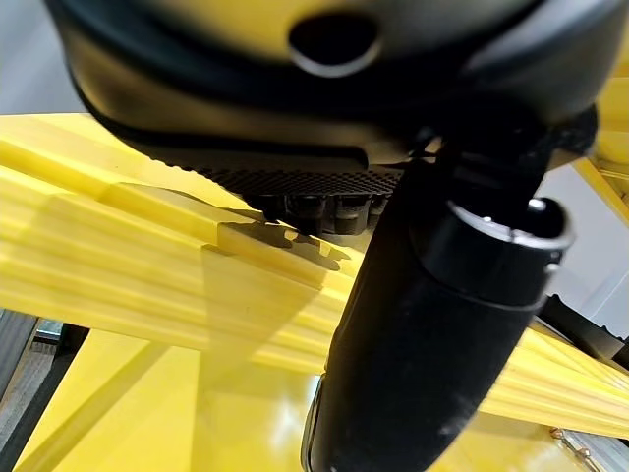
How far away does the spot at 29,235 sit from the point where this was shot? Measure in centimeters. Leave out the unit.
8
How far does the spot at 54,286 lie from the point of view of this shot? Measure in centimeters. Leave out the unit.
9
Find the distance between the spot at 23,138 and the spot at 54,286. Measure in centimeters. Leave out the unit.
6
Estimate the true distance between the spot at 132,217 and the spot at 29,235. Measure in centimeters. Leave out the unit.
3
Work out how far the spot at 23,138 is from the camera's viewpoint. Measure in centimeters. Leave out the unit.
10
